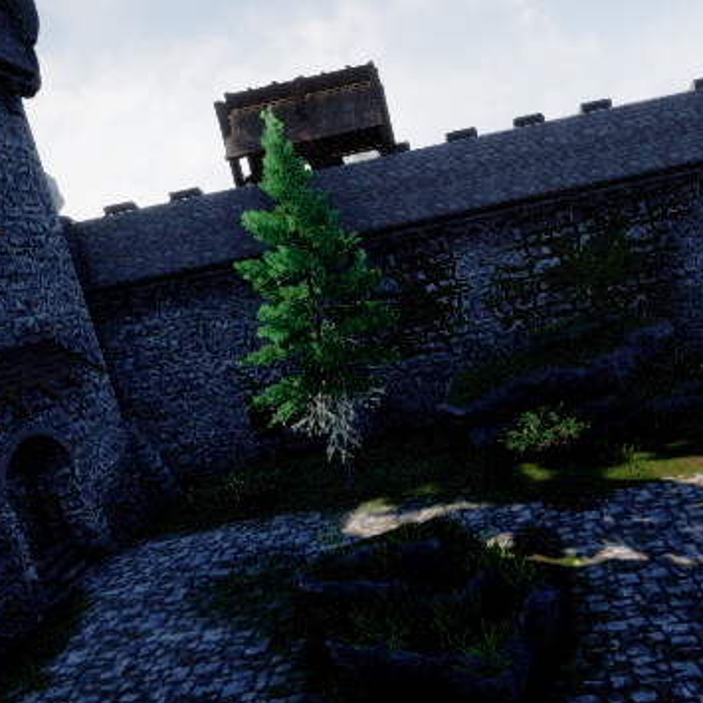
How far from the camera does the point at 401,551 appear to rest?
10711 millimetres

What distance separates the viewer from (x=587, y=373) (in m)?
18.9

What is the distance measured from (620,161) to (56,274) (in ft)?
64.4

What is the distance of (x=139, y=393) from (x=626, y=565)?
21.2 metres

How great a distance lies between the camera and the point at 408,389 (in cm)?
2577

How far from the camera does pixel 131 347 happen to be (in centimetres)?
2703

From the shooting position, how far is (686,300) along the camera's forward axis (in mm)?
22685

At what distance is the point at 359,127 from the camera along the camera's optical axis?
23934 mm

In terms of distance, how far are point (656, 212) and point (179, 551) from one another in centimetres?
2041

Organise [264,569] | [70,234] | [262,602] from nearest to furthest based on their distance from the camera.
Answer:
1. [262,602]
2. [264,569]
3. [70,234]

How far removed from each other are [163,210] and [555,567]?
1987 cm

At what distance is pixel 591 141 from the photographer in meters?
22.8

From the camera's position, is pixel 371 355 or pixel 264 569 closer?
pixel 264 569

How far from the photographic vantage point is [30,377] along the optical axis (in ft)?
58.9

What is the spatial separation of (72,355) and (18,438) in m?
3.21

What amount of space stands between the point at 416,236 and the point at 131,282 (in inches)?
436

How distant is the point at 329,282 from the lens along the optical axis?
59.3 feet

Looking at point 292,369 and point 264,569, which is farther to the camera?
point 292,369

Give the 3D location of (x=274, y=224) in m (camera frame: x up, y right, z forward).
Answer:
(3.34, -1.91, 17.28)

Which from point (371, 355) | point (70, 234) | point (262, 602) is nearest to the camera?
point (262, 602)

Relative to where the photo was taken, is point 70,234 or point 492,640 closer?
point 492,640

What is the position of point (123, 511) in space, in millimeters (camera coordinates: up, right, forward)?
(-5072, -6997, 21296)

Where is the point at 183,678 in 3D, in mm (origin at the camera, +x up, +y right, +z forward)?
(-5878, -2934, 11899)
